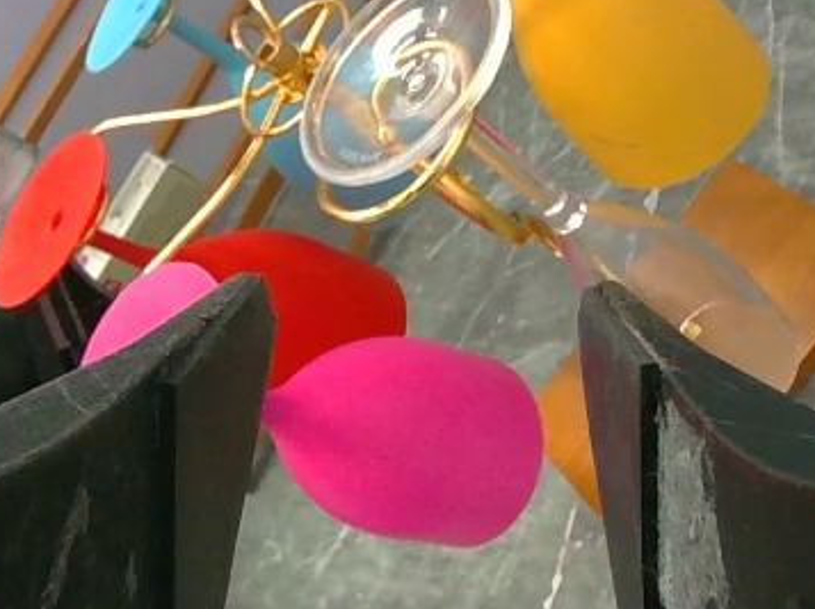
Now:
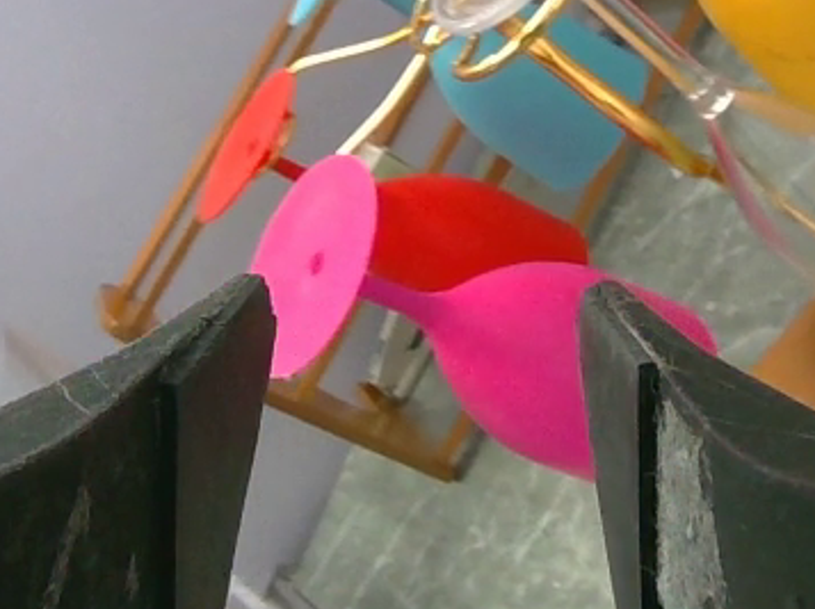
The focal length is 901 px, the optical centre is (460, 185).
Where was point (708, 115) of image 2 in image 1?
[564, 231]
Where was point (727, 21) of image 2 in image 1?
[559, 112]
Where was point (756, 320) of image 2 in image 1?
[545, 335]
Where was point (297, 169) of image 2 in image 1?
[108, 239]
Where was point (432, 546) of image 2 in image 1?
hidden
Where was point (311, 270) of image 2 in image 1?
hidden
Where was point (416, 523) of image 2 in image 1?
hidden
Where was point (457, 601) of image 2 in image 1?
out of view
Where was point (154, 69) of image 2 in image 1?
out of view
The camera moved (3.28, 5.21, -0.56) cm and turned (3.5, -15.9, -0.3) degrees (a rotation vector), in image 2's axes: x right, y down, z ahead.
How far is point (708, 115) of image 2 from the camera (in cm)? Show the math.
Same point in image 1: (564, 231)
Lens distortion: small
With the camera's turn undone = (564, 231) rotated by (-3.5, 15.9, 0.3) degrees = (834, 294)
Shift in y = 294 - 115 = 179 px
Pixels from centre = 294 - 185 = 109 px
Depth = (focal length * move down - pixels from centre * move ahead) / shift = (901 * 5.21 - 109 * (-0.56)) / 179 = (4694.21 - (-61.04)) / 179 = 4755.25 / 179 = 26.6 cm
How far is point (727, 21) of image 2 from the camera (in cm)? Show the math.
Same point in image 1: (559, 112)
Lens distortion: small
With the camera's turn undone = (559, 112) rotated by (-3.5, 15.9, 0.3) degrees = (827, 165)
Shift in y = 165 - 21 = 144 px
Pixels from centre = 165 - 185 = -20 px
Depth = (focal length * move down - pixels from centre * move ahead) / shift = (901 * 5.21 - (-20) * (-0.56)) / 144 = (4694.21 - 11.2) / 144 = 4683.01 / 144 = 32.5 cm
